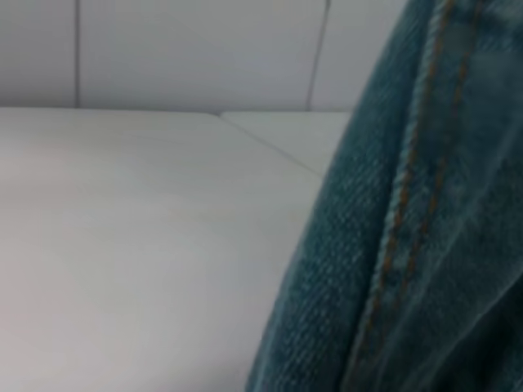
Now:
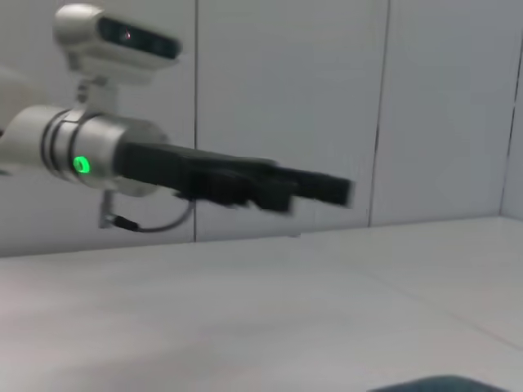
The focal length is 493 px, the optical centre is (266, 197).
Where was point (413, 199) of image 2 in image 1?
[356, 84]
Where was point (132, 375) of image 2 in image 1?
out of view
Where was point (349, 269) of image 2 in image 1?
[281, 164]
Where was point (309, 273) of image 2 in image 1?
[229, 165]
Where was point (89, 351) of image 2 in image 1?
out of view
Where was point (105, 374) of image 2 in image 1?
out of view
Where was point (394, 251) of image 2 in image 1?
[333, 145]
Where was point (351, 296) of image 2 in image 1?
[287, 203]
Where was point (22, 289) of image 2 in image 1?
out of view
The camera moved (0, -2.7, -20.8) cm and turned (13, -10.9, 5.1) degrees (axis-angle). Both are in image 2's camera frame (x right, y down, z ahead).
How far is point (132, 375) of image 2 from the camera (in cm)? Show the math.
In image 1: out of view, so can't triangulate
Estimated depth: about 44.1 cm
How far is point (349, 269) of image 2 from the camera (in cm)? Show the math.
In image 1: (281, 164)
Lens distortion: small
With the camera's turn undone = (281, 164) rotated by (-13, 10.9, -5.1) degrees = (380, 272)
Parallax in x = 380 - 349 = 31 px
Pixels from centre = 380 - 266 = 114 px
Depth = (focal length * move right - pixels from centre * move ahead) / parallax = (493 * 0 - 114 * (-20.8)) / 31 = (0 - (-2371.2)) / 31 = 2371.2 / 31 = 76.5 cm
